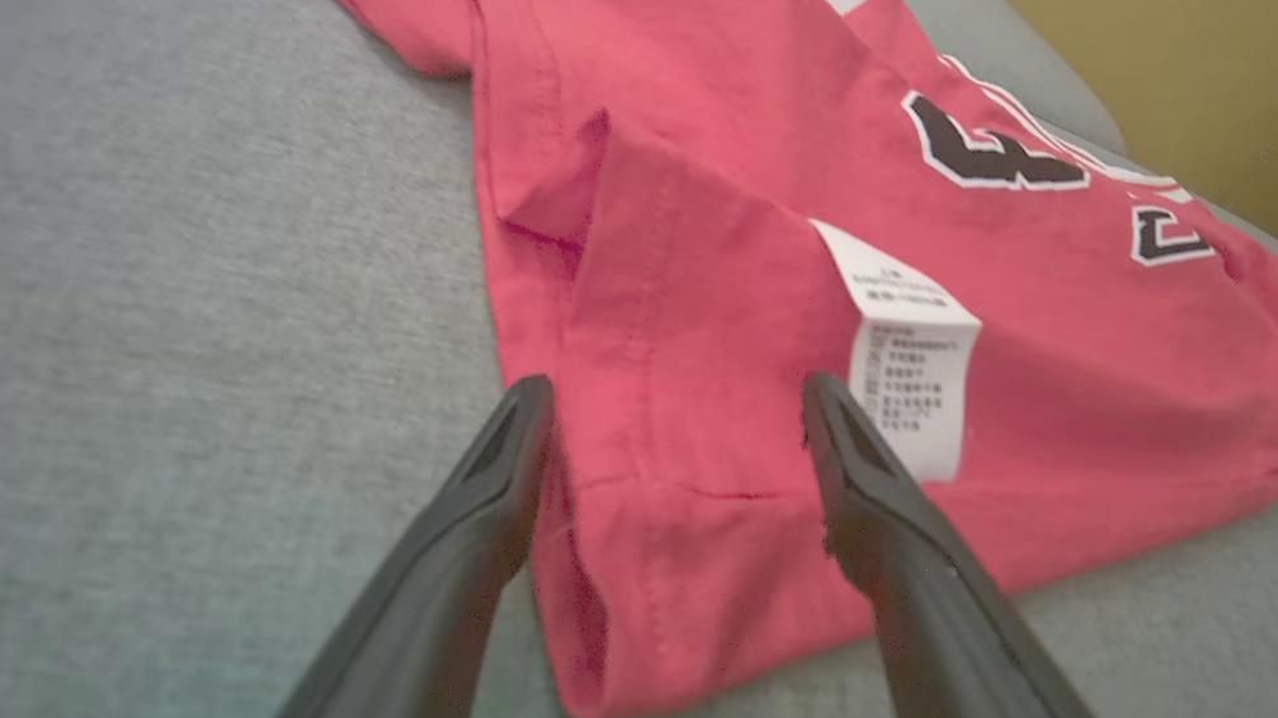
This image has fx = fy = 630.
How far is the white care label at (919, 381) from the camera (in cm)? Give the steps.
True size ~ 4.6 cm
Edge pixels: (893, 259), (941, 481)
Size in the image = sqrt((941 - 893)**2 + (481 - 259)**2) = 227 px
Distance = focal length * true size / size in the image = 630 * 4.6 / 227 = 12.8 cm
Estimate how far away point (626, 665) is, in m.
0.085
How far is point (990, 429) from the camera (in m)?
0.139
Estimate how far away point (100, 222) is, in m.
0.103
